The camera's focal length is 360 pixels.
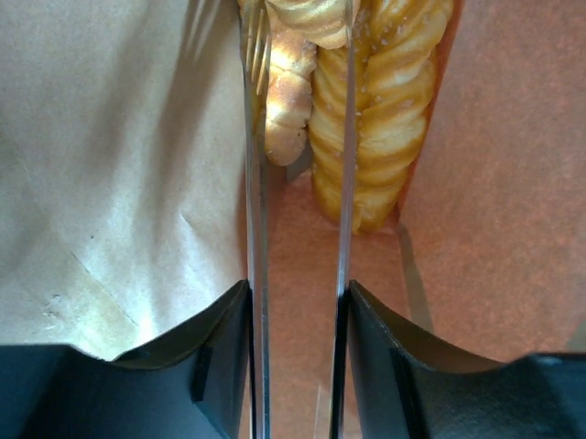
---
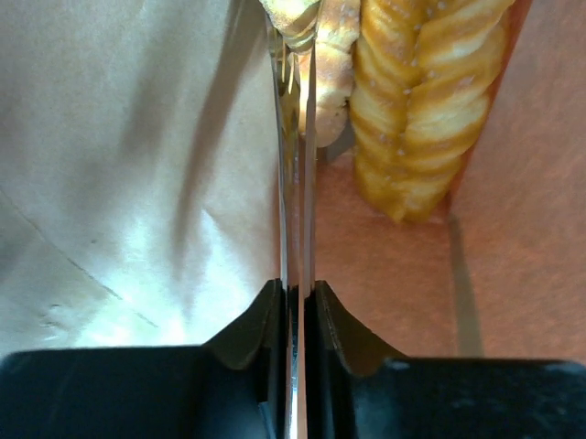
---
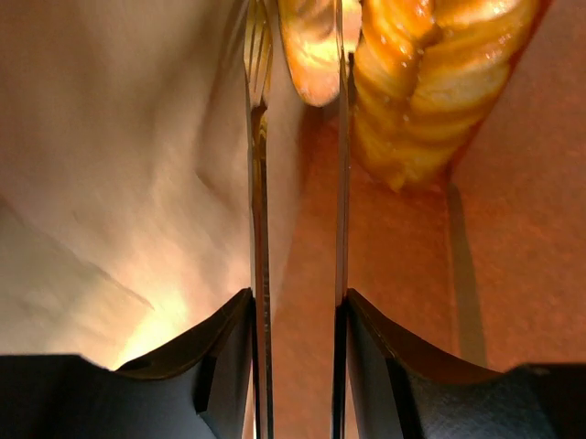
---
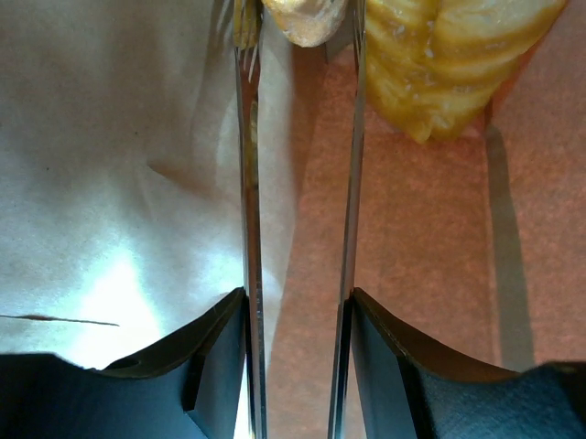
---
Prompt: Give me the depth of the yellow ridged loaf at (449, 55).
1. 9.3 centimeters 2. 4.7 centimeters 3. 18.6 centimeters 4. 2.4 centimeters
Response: 3

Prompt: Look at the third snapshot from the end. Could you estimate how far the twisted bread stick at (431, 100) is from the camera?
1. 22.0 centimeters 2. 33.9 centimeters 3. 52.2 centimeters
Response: 1

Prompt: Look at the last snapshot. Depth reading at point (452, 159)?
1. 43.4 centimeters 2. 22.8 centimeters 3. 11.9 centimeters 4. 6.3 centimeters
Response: 2

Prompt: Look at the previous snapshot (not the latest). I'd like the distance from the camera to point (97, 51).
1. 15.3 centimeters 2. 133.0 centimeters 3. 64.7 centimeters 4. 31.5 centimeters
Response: 1

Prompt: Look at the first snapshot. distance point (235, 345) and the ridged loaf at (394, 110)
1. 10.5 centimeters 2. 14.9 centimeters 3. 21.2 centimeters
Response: 3

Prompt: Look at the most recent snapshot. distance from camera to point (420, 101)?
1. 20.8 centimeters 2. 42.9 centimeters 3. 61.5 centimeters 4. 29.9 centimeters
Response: 1

